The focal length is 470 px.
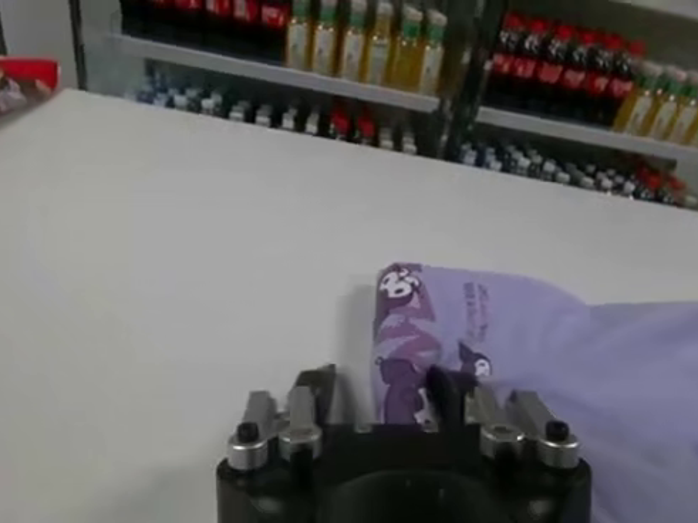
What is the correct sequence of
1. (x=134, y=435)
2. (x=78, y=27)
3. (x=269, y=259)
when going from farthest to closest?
(x=78, y=27), (x=269, y=259), (x=134, y=435)

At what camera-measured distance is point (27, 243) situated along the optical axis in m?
0.28

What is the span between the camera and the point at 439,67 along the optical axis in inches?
49.36

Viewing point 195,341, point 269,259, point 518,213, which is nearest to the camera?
point 195,341

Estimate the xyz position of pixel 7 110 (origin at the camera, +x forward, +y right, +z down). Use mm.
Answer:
(439, -316, -140)

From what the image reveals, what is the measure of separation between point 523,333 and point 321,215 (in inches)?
7.05

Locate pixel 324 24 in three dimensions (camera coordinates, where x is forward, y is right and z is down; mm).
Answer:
(1180, -61, -596)

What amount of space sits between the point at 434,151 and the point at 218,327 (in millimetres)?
1153

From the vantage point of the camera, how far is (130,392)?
20.6cm

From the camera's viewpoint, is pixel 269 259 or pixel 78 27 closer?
pixel 269 259

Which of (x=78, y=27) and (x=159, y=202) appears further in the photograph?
(x=78, y=27)

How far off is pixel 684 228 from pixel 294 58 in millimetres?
1001

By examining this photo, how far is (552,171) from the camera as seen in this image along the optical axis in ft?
4.48

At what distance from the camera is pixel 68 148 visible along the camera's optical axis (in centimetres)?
40.0

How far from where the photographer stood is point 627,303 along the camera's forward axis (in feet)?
1.13

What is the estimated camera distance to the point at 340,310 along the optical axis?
0.918ft

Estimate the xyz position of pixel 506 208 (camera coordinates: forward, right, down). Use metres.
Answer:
(0.467, 0.159, -0.054)

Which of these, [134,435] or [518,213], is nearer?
[134,435]

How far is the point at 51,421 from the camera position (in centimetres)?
18.9

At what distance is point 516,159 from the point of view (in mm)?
1361

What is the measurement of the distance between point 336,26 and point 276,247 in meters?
1.05

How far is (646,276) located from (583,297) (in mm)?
98

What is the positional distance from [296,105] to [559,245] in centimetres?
115.4
